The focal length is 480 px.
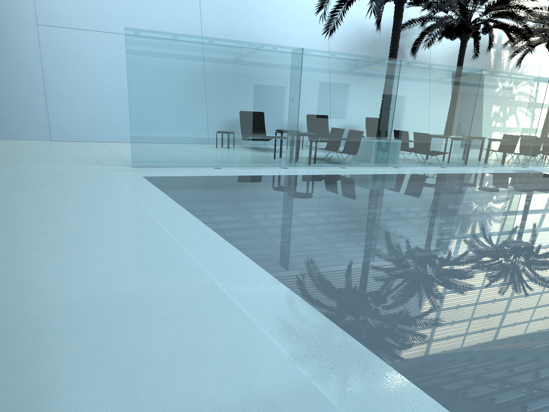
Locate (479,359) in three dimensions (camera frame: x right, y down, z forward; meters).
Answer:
(1.32, 0.98, 2.94)

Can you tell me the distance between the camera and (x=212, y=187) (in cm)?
879

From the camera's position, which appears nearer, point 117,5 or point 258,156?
point 258,156

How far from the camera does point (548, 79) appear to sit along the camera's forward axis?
1535 cm

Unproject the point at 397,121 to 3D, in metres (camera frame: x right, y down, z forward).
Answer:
(3.27, -2.18, 13.26)

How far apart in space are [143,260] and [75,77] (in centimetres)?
1293

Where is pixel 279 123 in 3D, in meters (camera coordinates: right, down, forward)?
(0.12, -1.90, 11.79)

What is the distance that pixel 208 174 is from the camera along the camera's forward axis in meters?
10.4

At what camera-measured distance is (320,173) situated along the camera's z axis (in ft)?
37.8

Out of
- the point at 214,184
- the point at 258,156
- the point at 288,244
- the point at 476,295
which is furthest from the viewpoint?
the point at 258,156

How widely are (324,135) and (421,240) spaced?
22.6 feet

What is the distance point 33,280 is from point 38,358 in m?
1.35

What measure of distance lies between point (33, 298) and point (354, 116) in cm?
1037

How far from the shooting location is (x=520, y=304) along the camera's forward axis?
3945mm

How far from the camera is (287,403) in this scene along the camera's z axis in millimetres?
2286

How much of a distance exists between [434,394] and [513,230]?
4.92m

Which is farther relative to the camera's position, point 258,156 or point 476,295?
point 258,156

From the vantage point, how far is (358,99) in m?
12.6

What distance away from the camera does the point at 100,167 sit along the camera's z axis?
10.2 metres

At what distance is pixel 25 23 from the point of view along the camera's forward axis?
1508cm

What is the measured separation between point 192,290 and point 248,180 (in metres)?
6.21

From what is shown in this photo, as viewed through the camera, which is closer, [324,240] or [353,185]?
[324,240]

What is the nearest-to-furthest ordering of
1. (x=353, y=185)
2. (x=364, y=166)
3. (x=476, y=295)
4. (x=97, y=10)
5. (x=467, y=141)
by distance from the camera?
(x=476, y=295)
(x=353, y=185)
(x=364, y=166)
(x=467, y=141)
(x=97, y=10)
